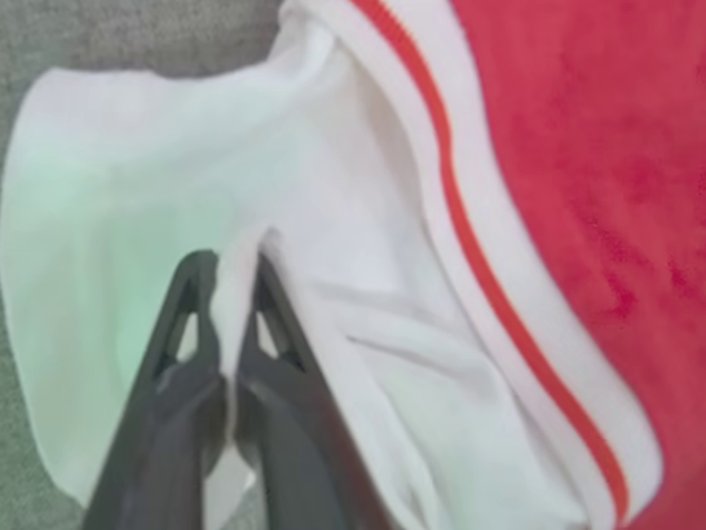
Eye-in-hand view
Comparing pixel x=559, y=265 and pixel x=665, y=529, the more distant object is pixel x=665, y=529.
The straight-line distance between pixel x=348, y=79 and pixel x=559, y=265 is 60 mm.
Pixel x=637, y=13 has a depth from the camera of 143 mm.
Relative to the camera, pixel x=19, y=435 sits at a depth of 119 mm.
